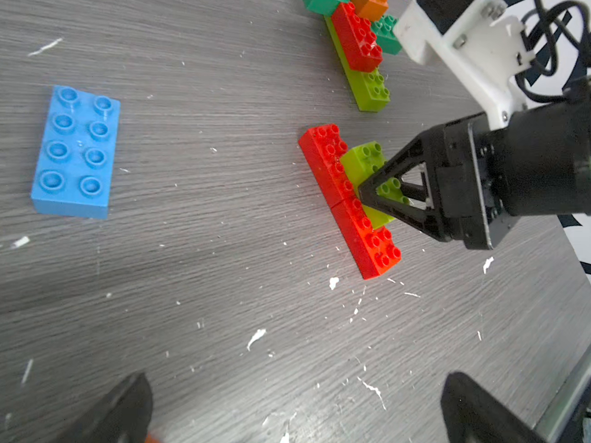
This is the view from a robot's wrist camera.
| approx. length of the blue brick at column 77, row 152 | 67 mm |
